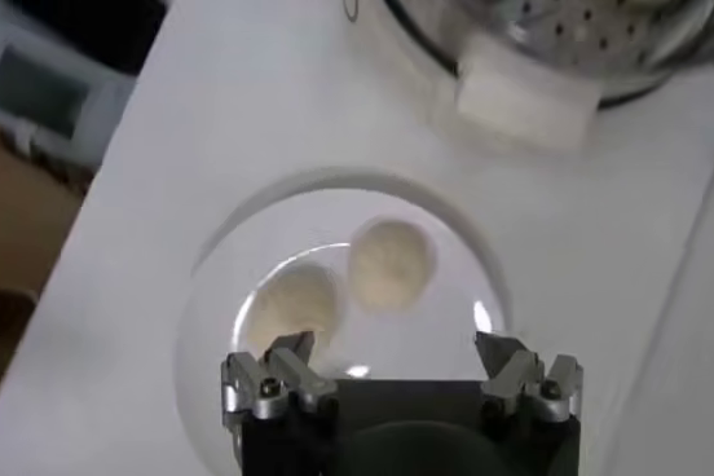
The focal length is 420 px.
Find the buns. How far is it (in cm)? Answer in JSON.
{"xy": [392, 261], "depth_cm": 38.7}
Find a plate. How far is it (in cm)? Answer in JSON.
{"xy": [216, 311], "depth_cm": 37.0}
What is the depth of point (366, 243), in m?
0.38
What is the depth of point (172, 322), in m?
0.37
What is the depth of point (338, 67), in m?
0.39
